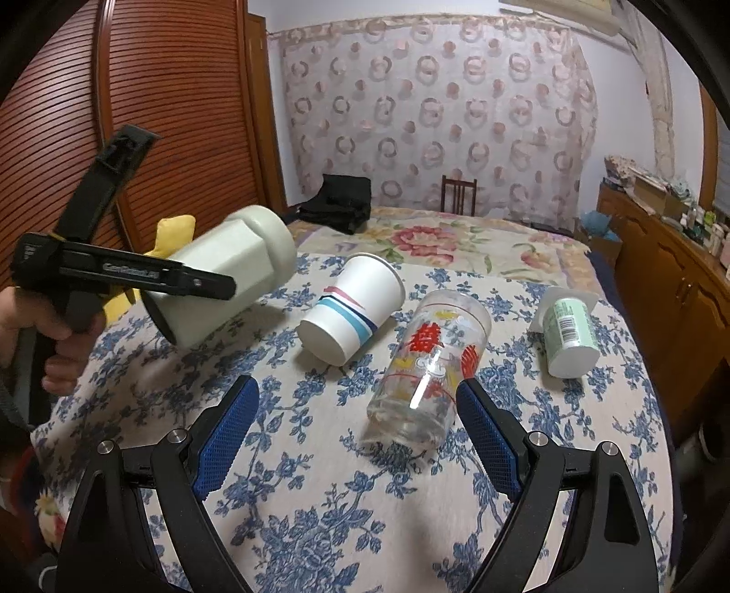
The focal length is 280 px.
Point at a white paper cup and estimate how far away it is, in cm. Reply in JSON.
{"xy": [368, 291], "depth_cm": 22.6}
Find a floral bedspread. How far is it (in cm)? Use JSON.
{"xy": [313, 509], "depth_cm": 13.6}
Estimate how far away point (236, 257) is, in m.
0.205
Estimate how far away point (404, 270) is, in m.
0.350
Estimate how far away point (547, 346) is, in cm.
20.3
